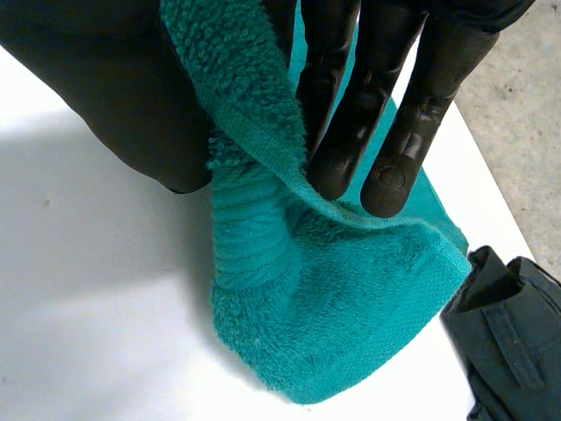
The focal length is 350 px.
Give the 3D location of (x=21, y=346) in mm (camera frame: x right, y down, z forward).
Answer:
(-75, 41, 101)

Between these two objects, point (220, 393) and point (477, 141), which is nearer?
point (220, 393)

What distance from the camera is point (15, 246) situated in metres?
0.11

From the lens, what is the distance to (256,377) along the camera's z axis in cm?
14.4

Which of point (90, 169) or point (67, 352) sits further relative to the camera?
point (90, 169)

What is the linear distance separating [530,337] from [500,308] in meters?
0.03

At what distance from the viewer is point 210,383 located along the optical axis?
13.1 cm

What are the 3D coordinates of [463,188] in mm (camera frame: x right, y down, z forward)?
(233, -25, 430)

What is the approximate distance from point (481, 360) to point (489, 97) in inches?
19.04

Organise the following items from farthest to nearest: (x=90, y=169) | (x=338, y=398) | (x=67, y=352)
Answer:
(x=338, y=398)
(x=90, y=169)
(x=67, y=352)

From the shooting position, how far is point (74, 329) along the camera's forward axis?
0.11 metres

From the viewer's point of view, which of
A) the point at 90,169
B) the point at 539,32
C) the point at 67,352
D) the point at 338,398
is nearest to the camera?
the point at 67,352

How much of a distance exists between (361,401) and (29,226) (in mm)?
170

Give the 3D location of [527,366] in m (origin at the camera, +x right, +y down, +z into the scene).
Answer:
(0.166, 0.105, 0.227)

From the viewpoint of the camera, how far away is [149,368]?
12.0cm

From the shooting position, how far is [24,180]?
114mm

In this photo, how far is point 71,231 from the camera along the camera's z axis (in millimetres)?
118

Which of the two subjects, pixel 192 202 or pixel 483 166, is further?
pixel 483 166

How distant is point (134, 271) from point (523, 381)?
25.4 cm

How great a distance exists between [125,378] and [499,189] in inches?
25.39

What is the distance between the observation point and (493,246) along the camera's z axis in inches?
16.90

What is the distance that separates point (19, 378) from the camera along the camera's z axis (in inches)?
3.84

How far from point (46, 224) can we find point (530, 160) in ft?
2.15
